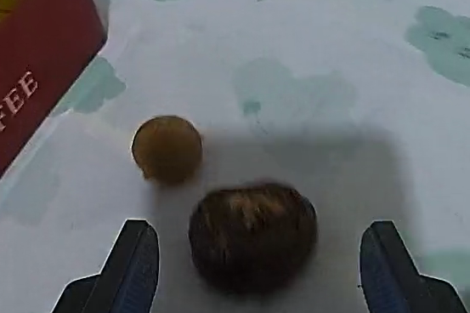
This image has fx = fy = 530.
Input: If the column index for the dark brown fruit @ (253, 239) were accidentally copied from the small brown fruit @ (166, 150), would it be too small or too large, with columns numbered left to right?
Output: Too small.
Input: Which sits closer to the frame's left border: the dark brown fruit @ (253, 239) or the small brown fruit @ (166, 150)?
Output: The small brown fruit.
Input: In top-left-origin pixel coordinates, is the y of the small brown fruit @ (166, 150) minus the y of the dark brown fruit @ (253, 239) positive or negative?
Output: Negative.
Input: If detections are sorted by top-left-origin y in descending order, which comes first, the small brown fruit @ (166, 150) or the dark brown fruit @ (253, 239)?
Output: The dark brown fruit.
